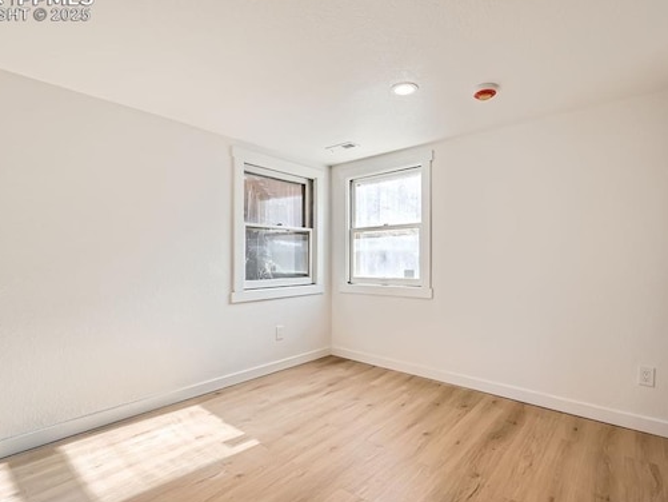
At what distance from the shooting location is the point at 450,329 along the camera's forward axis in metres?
3.13

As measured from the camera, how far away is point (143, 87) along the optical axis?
7.56 ft

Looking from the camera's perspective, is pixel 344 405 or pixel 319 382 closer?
pixel 344 405

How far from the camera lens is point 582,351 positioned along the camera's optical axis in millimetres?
2404

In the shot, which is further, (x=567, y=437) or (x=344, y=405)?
(x=344, y=405)

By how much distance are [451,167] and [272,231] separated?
1.87 meters

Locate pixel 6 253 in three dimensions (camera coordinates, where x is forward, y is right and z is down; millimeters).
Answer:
(2119, -1872, 15)

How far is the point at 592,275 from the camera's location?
2373 mm

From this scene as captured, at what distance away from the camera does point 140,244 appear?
2.66 metres

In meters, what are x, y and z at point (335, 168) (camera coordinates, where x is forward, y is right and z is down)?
(4.11, 0.03, -0.95)

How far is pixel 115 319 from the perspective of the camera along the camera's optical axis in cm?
253

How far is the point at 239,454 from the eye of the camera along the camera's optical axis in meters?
2.04

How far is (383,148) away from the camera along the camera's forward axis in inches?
135

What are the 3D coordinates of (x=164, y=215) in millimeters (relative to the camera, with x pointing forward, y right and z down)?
(2791, -1298, -270)

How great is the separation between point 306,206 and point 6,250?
8.31ft

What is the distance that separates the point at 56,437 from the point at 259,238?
208 cm

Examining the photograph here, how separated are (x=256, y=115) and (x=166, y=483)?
2.39 meters

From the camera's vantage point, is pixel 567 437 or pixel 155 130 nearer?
pixel 567 437

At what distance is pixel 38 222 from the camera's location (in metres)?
2.22

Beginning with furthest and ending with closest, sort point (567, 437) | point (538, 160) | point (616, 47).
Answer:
point (538, 160) → point (567, 437) → point (616, 47)

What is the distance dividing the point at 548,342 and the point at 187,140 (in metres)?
3.25

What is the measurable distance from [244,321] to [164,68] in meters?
2.08

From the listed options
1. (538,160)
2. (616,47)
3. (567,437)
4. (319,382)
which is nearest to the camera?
(616,47)
